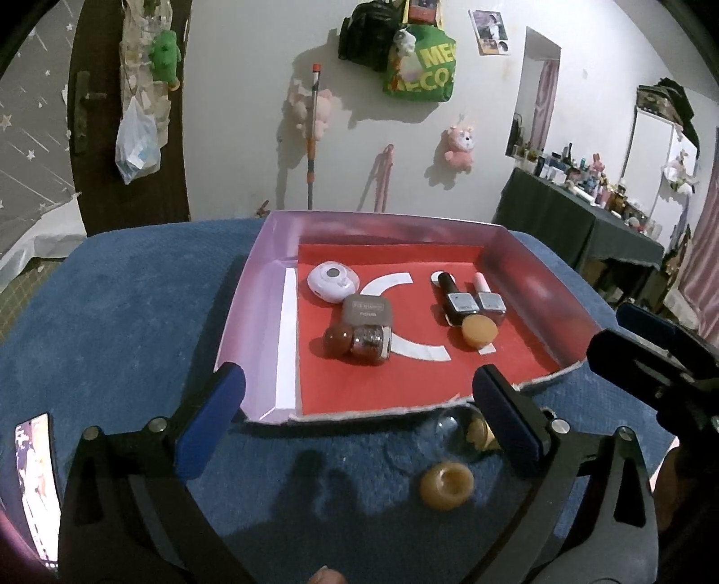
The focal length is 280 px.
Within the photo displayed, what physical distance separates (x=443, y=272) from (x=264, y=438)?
0.267m

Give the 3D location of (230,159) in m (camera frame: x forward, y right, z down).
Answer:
(1.197, -0.639, -0.647)

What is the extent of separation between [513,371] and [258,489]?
0.240 m

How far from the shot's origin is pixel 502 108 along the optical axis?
1.132 meters

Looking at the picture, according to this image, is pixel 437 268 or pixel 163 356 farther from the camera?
pixel 437 268

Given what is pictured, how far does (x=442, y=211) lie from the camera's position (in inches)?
59.32

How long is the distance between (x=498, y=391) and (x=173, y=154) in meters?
1.479

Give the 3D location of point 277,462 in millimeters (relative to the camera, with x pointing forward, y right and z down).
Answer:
(153, -53, 117)

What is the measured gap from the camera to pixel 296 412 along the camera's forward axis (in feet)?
0.608

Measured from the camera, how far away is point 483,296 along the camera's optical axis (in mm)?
288

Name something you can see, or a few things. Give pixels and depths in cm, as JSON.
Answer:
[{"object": "white compact", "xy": [333, 281], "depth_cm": 27.9}, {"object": "glittery jar", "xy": [369, 345], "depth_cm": 22.2}, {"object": "brown ball", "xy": [337, 342], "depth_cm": 22.2}, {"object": "tray", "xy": [252, 315], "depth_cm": 22.4}, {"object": "orange sponge", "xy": [480, 330], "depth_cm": 25.2}, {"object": "taupe eyeshadow case", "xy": [369, 311], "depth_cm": 25.6}]

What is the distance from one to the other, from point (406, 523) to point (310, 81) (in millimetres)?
1433

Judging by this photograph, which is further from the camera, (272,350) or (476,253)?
(476,253)

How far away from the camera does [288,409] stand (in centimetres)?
18.7

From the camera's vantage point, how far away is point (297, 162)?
1.262 meters

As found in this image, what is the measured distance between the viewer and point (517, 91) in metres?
1.060

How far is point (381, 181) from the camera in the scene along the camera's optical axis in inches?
53.61

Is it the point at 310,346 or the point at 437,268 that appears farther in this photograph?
the point at 437,268
